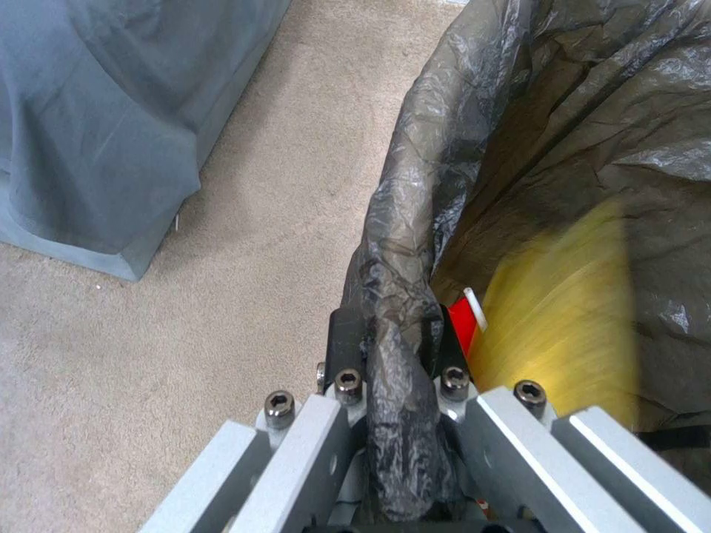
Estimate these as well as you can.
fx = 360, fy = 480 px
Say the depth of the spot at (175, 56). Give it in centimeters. about 45.2cm
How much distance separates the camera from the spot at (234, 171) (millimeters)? about 658mm
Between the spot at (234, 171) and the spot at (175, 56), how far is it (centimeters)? about 21.7cm
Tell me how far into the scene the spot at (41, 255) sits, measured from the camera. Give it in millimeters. about 578mm
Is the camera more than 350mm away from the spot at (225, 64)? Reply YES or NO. YES
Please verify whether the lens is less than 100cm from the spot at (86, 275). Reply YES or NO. YES
